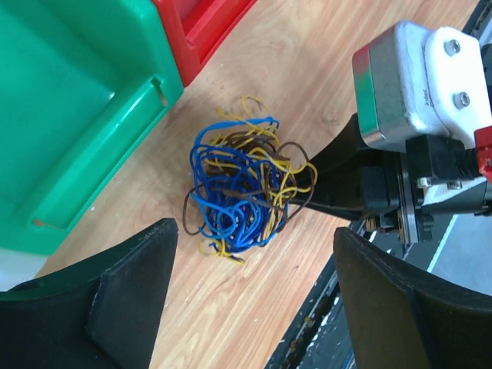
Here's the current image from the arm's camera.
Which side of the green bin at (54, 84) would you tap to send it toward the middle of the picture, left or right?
left
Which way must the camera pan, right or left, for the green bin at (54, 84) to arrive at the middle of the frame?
left
